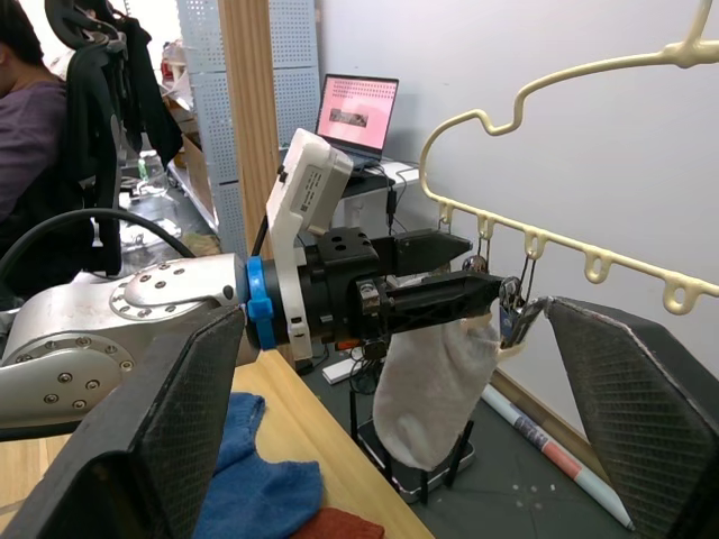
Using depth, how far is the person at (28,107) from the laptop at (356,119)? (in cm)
82.6 cm

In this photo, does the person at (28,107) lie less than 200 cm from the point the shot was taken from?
yes

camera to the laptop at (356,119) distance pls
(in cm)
135.2 cm

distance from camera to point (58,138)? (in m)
1.024 m

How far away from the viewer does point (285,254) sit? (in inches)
8.7 in

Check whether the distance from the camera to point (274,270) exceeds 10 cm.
yes

